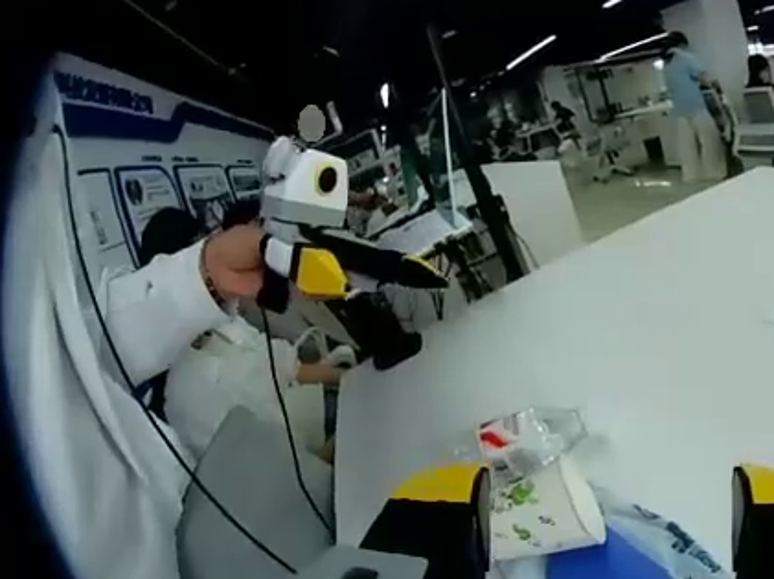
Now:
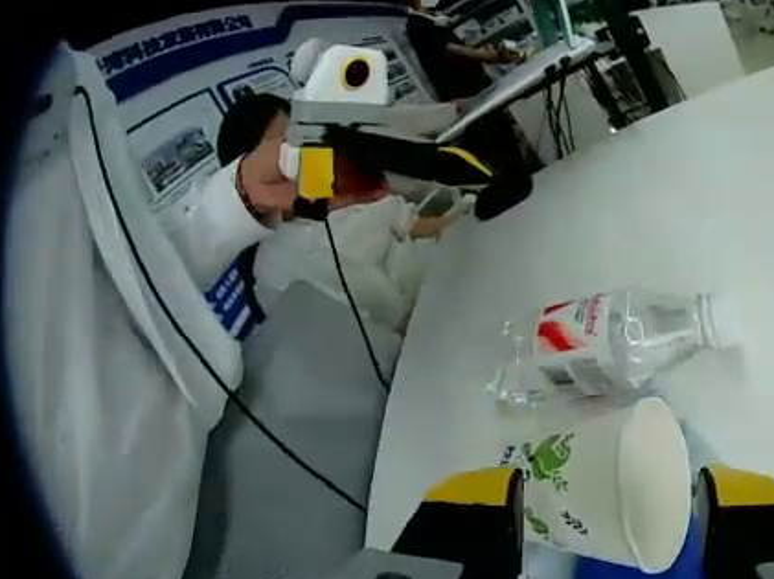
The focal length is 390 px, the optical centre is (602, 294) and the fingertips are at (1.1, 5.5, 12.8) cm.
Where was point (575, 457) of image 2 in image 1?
[538, 487]
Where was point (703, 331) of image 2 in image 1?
[582, 427]
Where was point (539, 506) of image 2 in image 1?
[522, 520]
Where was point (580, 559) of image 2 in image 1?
[549, 559]
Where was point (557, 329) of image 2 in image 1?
[494, 435]
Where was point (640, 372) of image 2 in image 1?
[550, 455]
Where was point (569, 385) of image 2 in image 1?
[504, 470]
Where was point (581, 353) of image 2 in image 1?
[513, 447]
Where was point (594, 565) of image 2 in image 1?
[562, 559]
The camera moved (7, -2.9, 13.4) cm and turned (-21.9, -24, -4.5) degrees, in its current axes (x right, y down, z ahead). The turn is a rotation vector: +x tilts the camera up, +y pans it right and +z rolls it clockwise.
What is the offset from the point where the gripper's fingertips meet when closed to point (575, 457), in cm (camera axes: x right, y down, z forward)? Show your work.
Match in image 1: (538, 487)
Lens distortion: too large to triangulate
Estimated depth ≈ 13.8 cm
Right of the camera ≈ -1.0 cm
Down from the camera ≈ 6.2 cm
From the fingertips = (right, down, depth) − fingertips = (-1.0, 6.2, 13.8) − (1.1, 5.5, 12.8) = (-2.1, 0.7, 1.0) cm
Between the fingers? maybe
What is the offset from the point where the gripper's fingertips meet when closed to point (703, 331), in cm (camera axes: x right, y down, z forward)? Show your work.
Match in image 1: (582, 427)
Lens distortion: too large to triangulate
Estimated depth ≈ 20.2 cm
Right of the camera ≈ 5.4 cm
Down from the camera ≈ 2.0 cm
From the fingertips = (right, down, depth) − fingertips = (5.4, 2.0, 20.2) − (1.1, 5.5, 12.8) = (4.3, -3.5, 7.4) cm
Between the fingers? no
